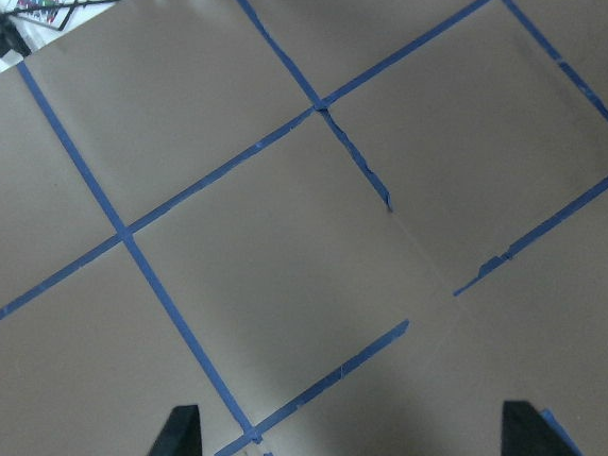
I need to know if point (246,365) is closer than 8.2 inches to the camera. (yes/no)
No.
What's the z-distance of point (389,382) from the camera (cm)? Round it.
The estimated depth of point (389,382) from the camera is 47 centimetres.
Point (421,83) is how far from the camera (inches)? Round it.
Looking through the camera, point (421,83) is about 21 inches away.
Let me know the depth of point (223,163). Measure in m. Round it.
In camera coordinates, point (223,163) has a depth of 0.52 metres.
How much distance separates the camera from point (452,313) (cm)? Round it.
From where the picture was taken, point (452,313) is about 48 centimetres away.
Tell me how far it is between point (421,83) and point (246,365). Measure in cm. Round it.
The vector from point (421,83) to point (246,365) has a length of 35 centimetres.
